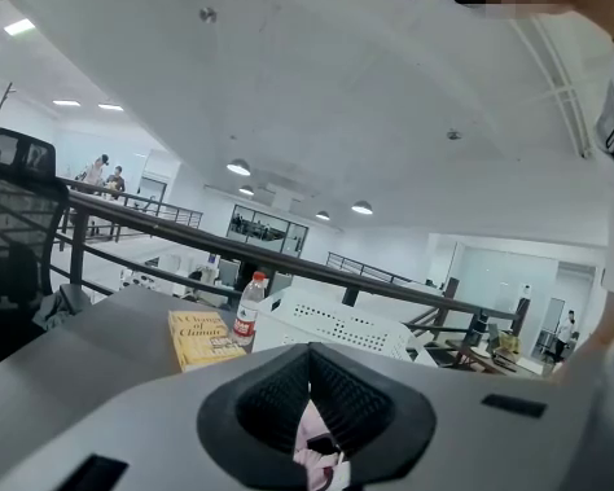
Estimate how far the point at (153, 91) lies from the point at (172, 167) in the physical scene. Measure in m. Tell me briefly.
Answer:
approx 2.77 m
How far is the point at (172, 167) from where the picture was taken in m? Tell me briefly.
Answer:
Its depth is about 4.38 m.
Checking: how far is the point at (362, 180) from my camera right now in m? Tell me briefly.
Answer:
It's about 5.11 m away.
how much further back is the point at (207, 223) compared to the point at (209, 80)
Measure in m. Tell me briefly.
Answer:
Close to 3.89 m.
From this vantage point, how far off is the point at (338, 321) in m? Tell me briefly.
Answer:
Close to 0.54 m.
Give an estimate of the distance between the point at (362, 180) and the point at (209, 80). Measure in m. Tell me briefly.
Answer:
I get 4.27 m.
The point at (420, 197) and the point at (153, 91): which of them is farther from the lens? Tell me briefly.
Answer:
The point at (420, 197).
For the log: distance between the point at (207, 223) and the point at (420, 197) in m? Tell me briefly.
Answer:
About 6.67 m.
